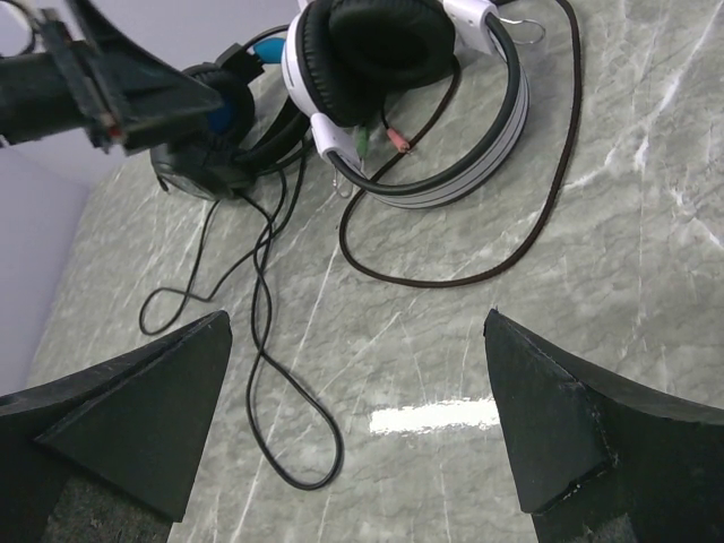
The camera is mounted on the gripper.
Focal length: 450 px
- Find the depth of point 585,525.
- About 3.2 in.
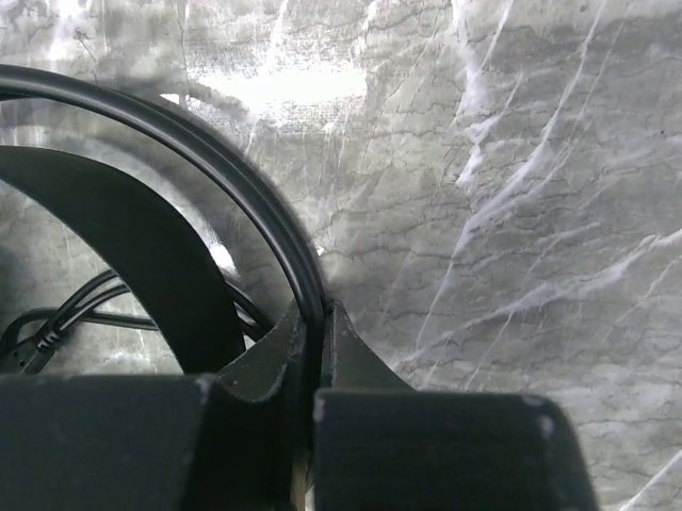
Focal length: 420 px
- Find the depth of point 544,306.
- About 5.5 in.
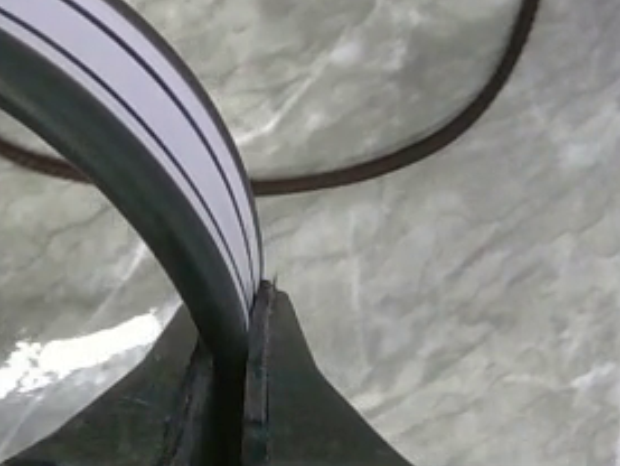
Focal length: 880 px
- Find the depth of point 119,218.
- About 9.6 in.
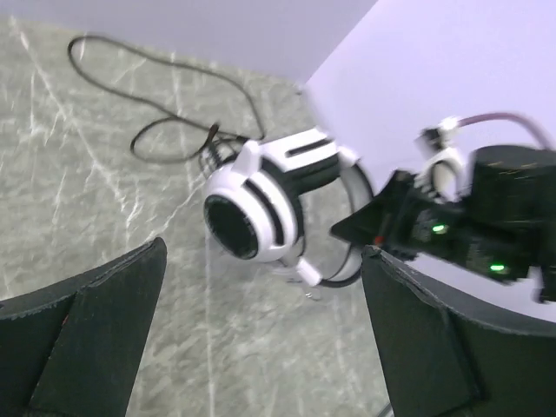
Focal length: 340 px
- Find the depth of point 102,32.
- About 21.4 in.
